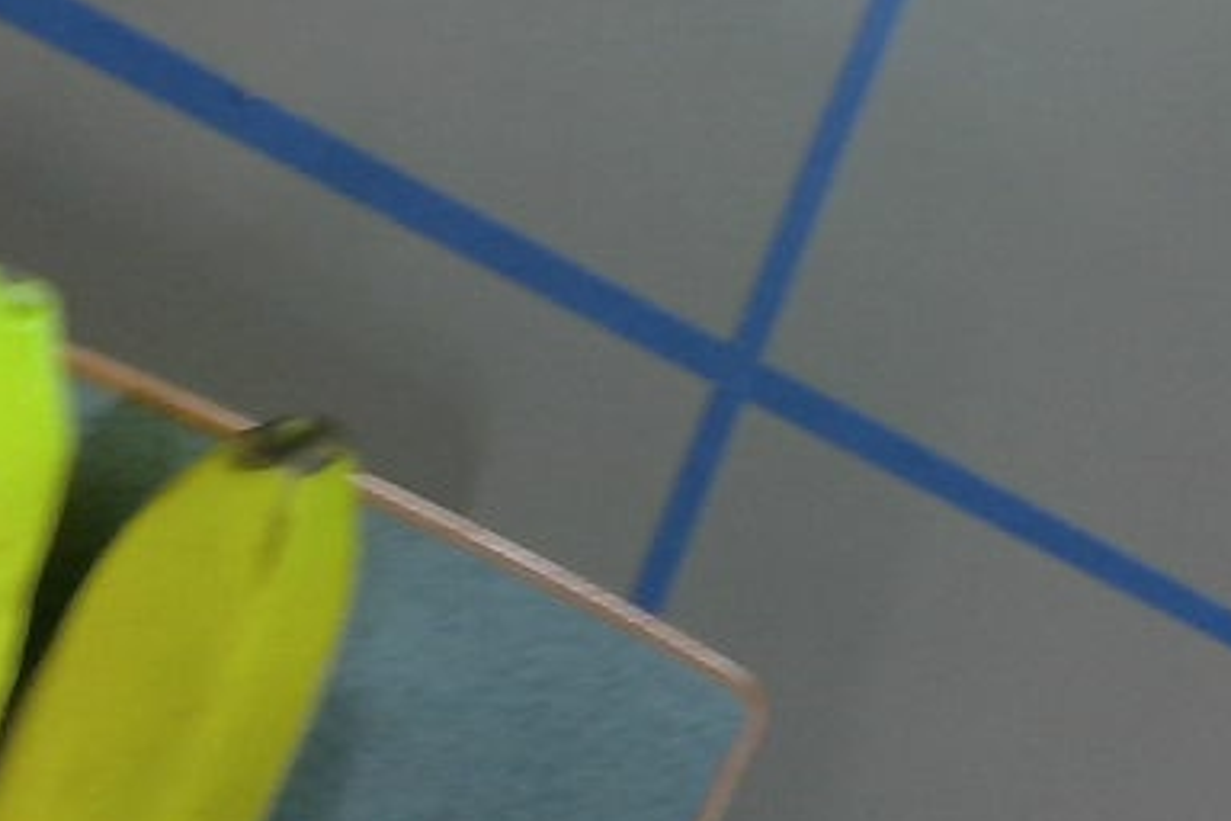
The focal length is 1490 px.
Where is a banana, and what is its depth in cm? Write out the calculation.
Pixel: (165, 713)
Opposite edges: (34, 686), (281, 783)
Size in the image = sqrt((281 - 34)**2 + (783 - 686)**2) = 265 px
Actual size ~ 3.9 cm
Depth = focal length * actual size / size in the image = 1490 * 3.9 / 265 = 21.9 cm
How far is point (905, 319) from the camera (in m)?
0.374
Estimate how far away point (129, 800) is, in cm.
20.4
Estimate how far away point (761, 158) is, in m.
0.351
